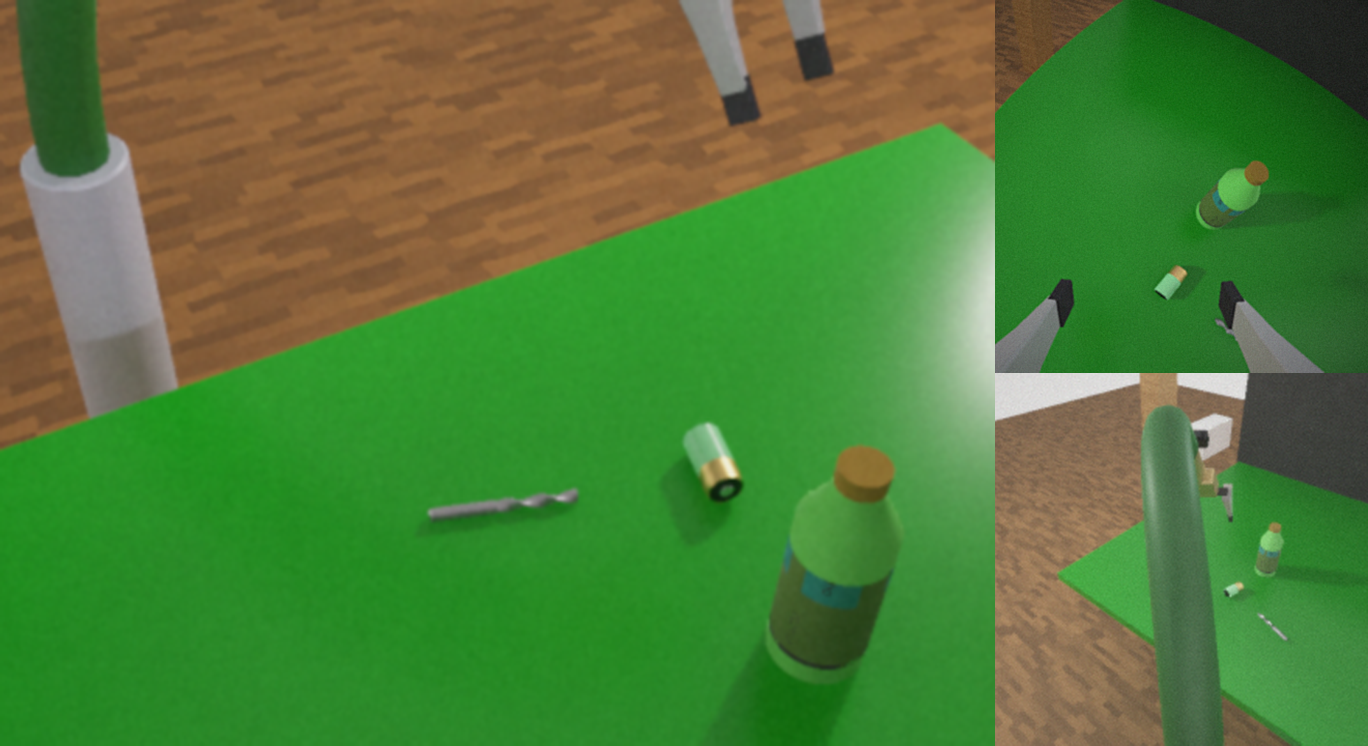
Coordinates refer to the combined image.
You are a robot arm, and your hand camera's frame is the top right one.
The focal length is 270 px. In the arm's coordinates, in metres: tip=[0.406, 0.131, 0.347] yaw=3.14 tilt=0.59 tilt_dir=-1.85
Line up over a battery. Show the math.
Battery: at (1171, 282)
Going straight down, the gripper lands at: (1117, 301)
Gap right in the picture ~ 0.076 m
Gap up in the picture ~ 0.029 m
Picture right, in the arm's axes = (cos(yaw), sin(yaw)) = (cos(3.14), sin(3.14)) = (-1.000, 0.002)
Picture up, in the arm's axes = (-sin(yaw), cos(yaw)) = (-0.002, -1.000)
Move = gap right * picture right + gap up * picture up = 0.076 * (-1.000, 0.002) + 0.029 * (-0.002, -1.000) = (-0.076, -0.029) m
Target = tip + move = (0.406, 0.131) + (-0.076, -0.029) = (0.330, 0.102) m
Length of the move = sqrt((-0.076)**2 + (-0.029)**2) = 0.081 m
Lined up to begin with (within 0.02 m)? 0.081 >= 0.02, so no
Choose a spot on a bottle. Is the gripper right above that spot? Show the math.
Bottle: at (1231, 195)
Going straight down, the gripper lands at: (1117, 301)
Gap right in the picture ~ 0.138 m
Gap up in the picture ~ 0.134 m
Picture right, in the arm's axes = (cos(yaw), sin(yaw)) = (cos(3.14), sin(3.14)) = (-1.000, 0.002)
Picture up, in the arm's axes = (-sin(yaw), cos(yaw)) = (-0.002, -1.000)
Move = gap right * picture right + gap up * picture up = 0.138 * (-1.000, 0.002) + 0.134 * (-0.002, -1.000) = (-0.138, -0.134) m
Target = tip + move = (0.406, 0.131) + (-0.138, -0.134) = (0.268, -0.003) m
Length of the move = sqrt((-0.138)**2 + (-0.134)**2) = 0.192 m
Lined up (within 0.02 m)? 0.192 >= 0.02, so no
